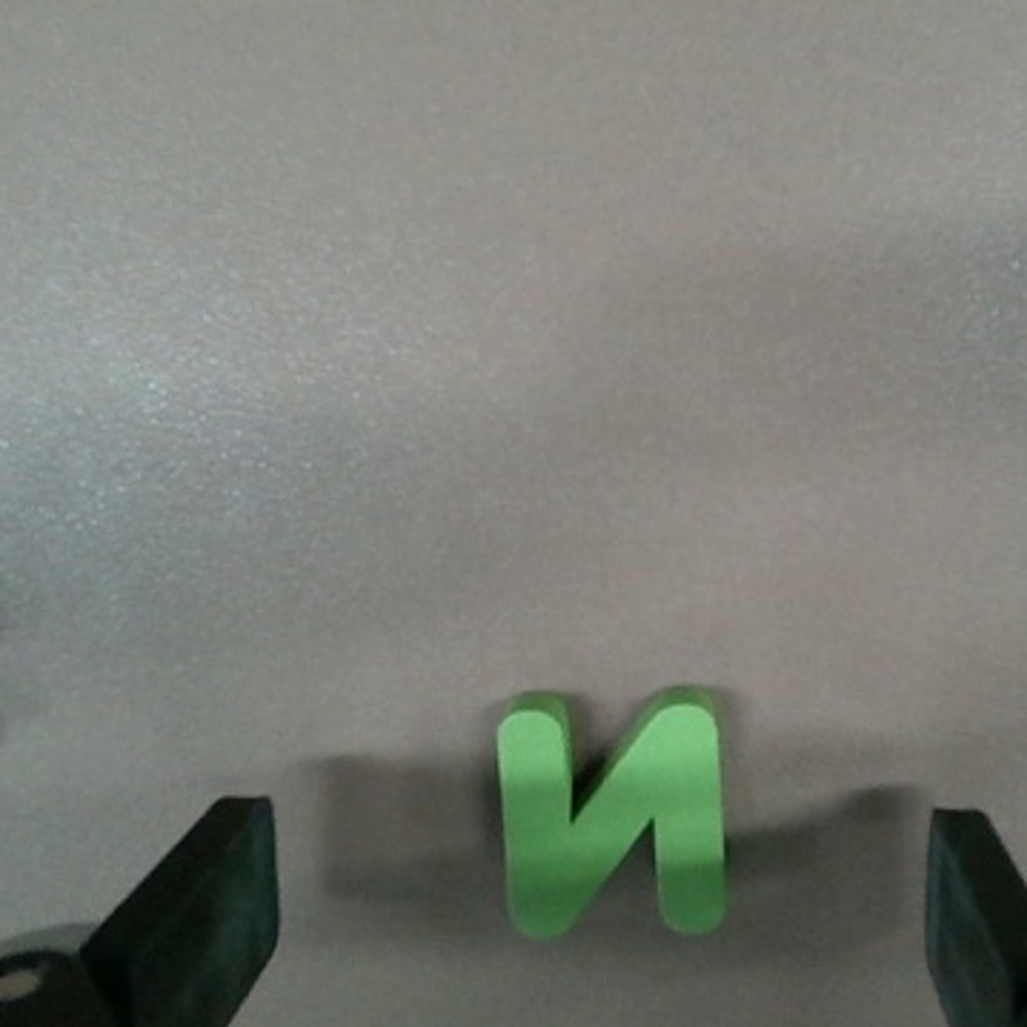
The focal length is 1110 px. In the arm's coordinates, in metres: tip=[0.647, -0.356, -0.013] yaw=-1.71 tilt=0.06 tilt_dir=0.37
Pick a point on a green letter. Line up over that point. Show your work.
Green letter: at (659, 785)
Where the gripper would land: (603, 860)
Error right in the picture ≈ 0.010 m
Error up in the picture ≈ 0.017 m
Picture right, in the arm's axes = (cos(yaw), sin(yaw)) = (cos(-1.71), sin(-1.71)) = (-0.139, -0.990)
Picture up, in the arm's axes = (-sin(yaw), cos(yaw)) = (0.990, -0.139)
Move = error right × picture right + error up × picture up = 0.010 × (-0.139, -0.990) + 0.017 × (0.990, -0.139) = (0.015, -0.012) m
New position = tip + move = (0.647, -0.356) + (0.015, -0.012) = (0.662, -0.368) m
Distance to move = √(0.015² + (-0.012)²) = 0.019 m
Lined up before moving (within 0.02 m)? 0.019 < 0.02, so yes
